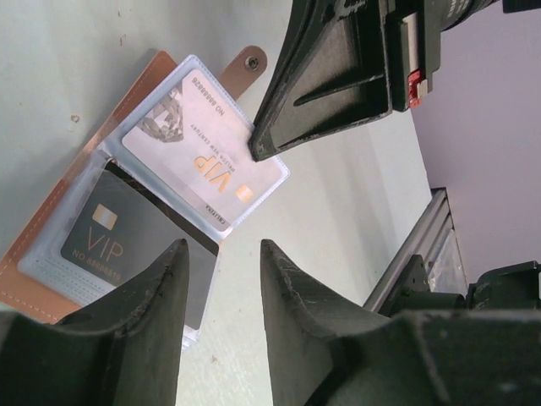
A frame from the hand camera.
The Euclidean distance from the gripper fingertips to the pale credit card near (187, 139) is 7 centimetres.
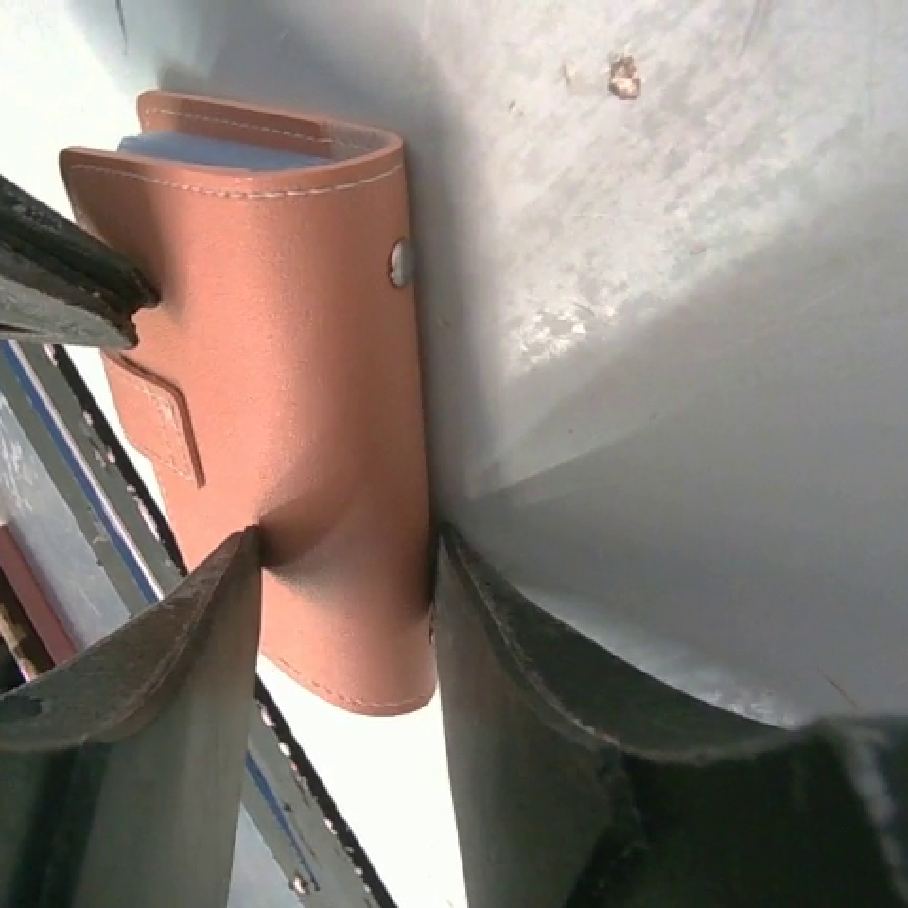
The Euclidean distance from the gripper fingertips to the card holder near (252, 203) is 7 centimetres.
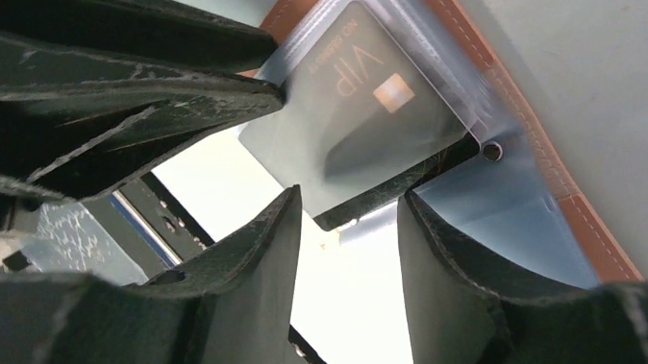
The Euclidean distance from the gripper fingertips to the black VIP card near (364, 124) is 3 centimetres.
